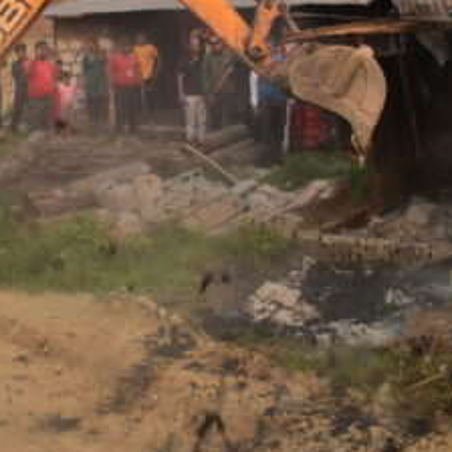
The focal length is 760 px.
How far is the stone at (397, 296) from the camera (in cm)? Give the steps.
Edge pixels: (383, 296), (413, 299)
Actual size ≈ 26.1 cm
Apparent size = √((413 - 383)² + (299 - 296)²) = 30 px
Depth = focal length × actual size / apparent size = 760 × 26.1 / 30 = 661.2 cm
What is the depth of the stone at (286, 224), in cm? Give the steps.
Edge pixels: (273, 226), (305, 226)
Actual size ≈ 34.2 cm
Apparent size = 305 - 273 = 32 px
Depth = focal length × actual size / apparent size = 760 × 34.2 / 32 = 812.3 cm
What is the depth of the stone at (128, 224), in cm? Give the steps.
Edge pixels: (111, 224), (144, 224)
Actual size ≈ 35.0 cm
Apparent size = 144 - 111 = 33 px
Depth = focal length × actual size / apparent size = 760 × 35.0 / 33 = 806.1 cm
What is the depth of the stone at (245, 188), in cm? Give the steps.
Edge pixels: (232, 193), (256, 181)
Actual size ≈ 33.1 cm
Apparent size = √((256 - 232)² + (193 - 181)²) = 27 px
Depth = focal length × actual size / apparent size = 760 × 33.1 / 27 = 931.7 cm
